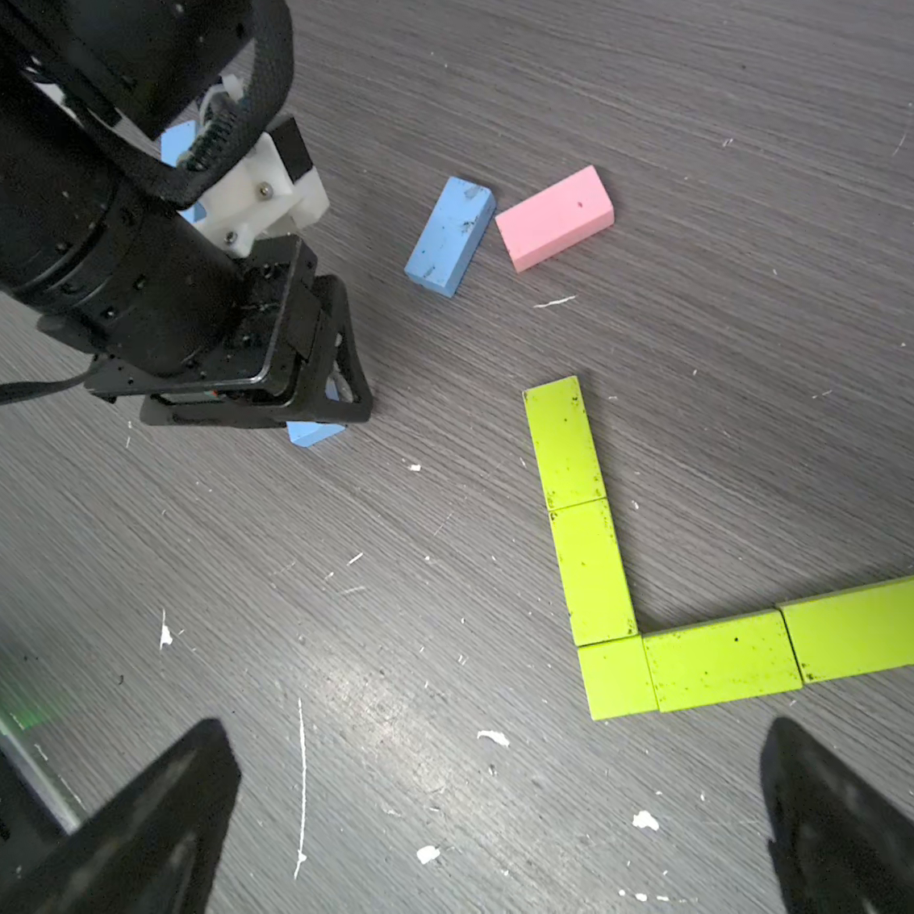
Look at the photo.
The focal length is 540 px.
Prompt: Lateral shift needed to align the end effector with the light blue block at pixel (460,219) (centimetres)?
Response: left: 3.1 centimetres

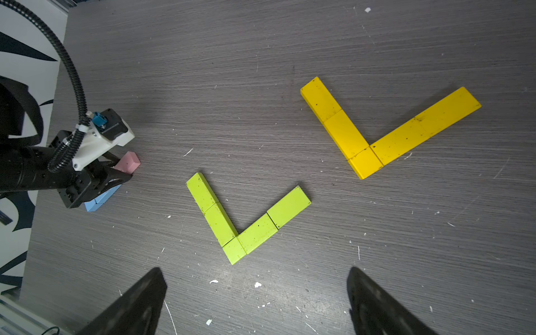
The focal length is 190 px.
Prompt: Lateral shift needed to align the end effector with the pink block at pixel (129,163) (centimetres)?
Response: left: 26.3 centimetres

